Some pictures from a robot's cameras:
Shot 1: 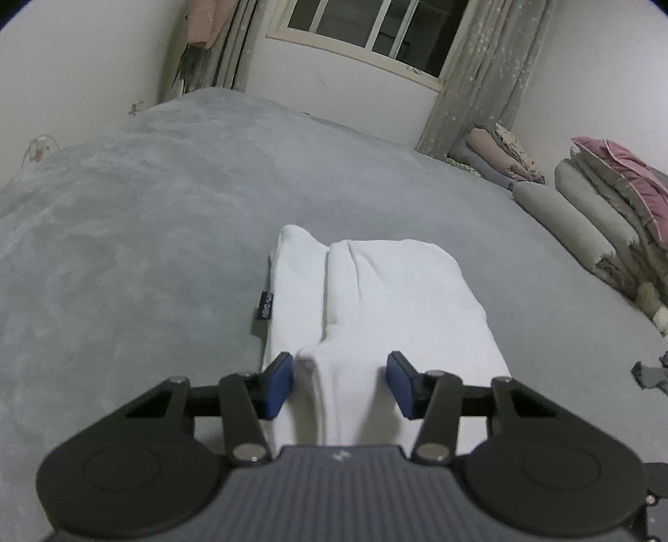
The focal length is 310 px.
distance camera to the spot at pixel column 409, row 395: 11 centimeters
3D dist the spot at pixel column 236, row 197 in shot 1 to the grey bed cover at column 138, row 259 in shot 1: 16 centimeters
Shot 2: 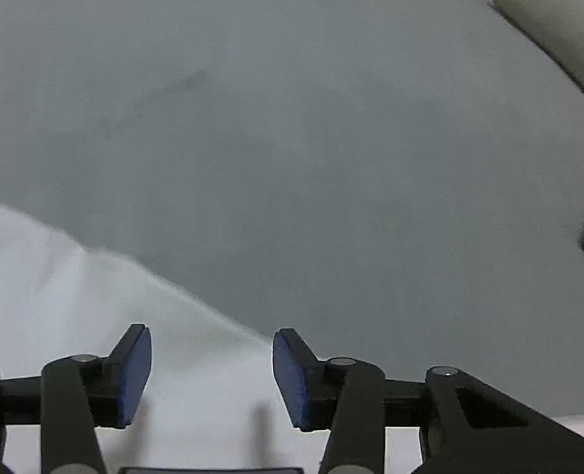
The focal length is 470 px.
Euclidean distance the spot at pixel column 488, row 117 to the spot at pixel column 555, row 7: 52 centimeters
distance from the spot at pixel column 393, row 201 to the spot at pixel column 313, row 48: 27 centimeters
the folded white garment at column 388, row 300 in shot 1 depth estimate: 20 centimeters
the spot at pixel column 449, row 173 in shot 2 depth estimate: 38 centimeters
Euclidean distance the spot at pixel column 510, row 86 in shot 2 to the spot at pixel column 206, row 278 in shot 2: 54 centimeters
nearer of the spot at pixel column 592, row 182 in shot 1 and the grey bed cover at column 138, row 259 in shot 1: The grey bed cover at column 138, row 259 in shot 1
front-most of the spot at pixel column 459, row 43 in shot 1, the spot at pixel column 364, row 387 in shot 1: The spot at pixel column 364, row 387 in shot 1
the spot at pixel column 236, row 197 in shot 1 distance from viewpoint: 34 centimeters
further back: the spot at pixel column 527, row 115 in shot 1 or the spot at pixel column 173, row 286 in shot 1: The spot at pixel column 527, row 115 in shot 1
